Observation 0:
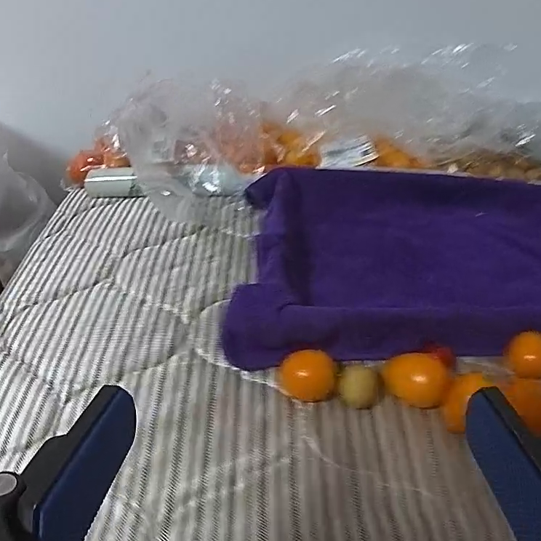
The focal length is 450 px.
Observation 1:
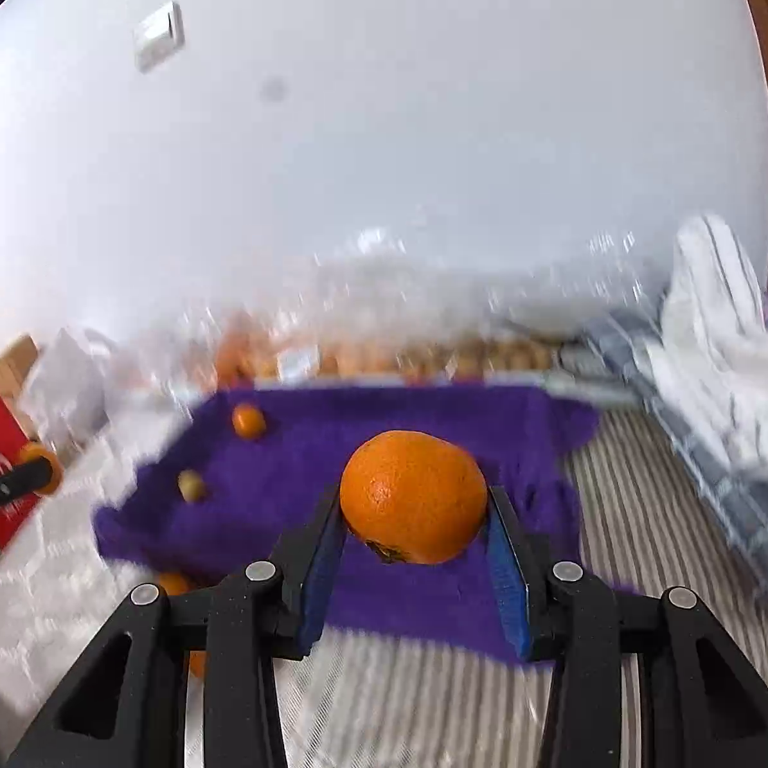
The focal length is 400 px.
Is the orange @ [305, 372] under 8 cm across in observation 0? Yes
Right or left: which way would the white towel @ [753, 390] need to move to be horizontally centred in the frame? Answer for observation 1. left
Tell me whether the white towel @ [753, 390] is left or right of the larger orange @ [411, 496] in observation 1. right
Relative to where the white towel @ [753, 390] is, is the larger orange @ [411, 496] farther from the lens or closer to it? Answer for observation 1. closer
